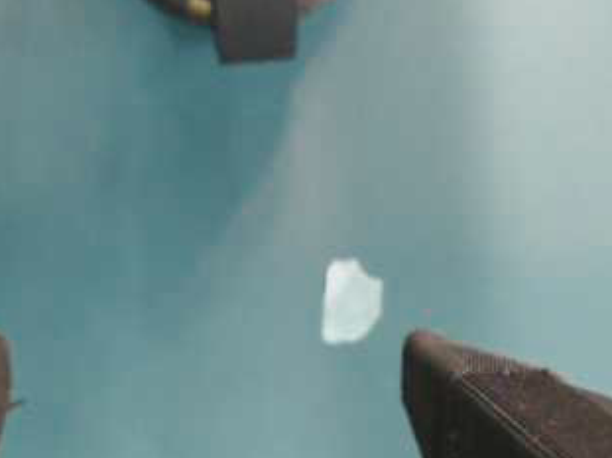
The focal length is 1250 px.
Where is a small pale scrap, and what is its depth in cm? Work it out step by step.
Pixel: (353, 293)
Opposite edges: (350, 342), (356, 259)
Span in the image = sqrt((356 - 350)**2 + (342 - 259)**2) = 83 px
Actual span ~ 1.8 cm
Depth = focal length * actual span / span in the image = 1250 * 1.8 / 83 = 27.1 cm
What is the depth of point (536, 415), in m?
0.112
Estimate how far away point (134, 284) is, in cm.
27.0
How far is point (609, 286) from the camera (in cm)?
26.7
